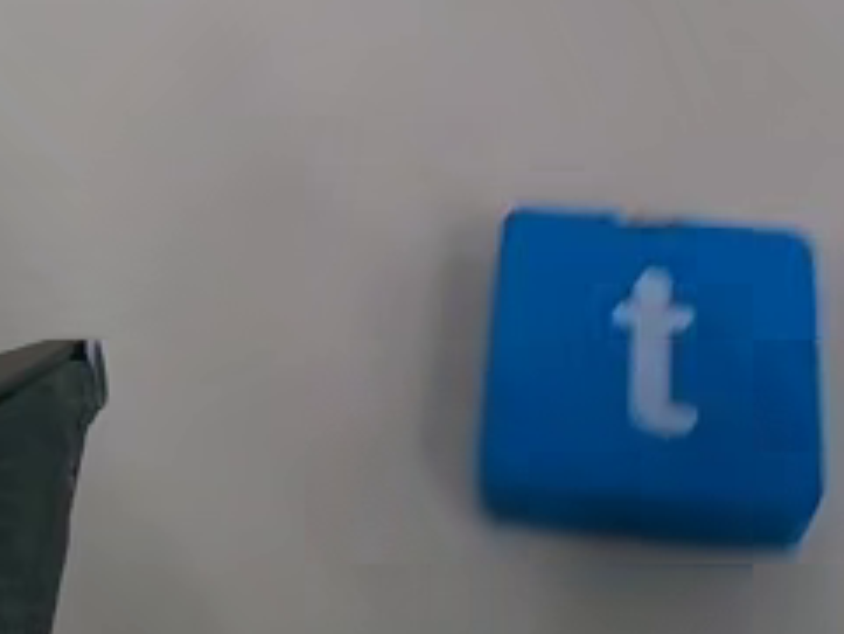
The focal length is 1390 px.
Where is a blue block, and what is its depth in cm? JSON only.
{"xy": [649, 390], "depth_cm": 13.2}
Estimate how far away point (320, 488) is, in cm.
13.2
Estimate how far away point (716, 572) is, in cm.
12.8
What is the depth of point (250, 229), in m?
0.151
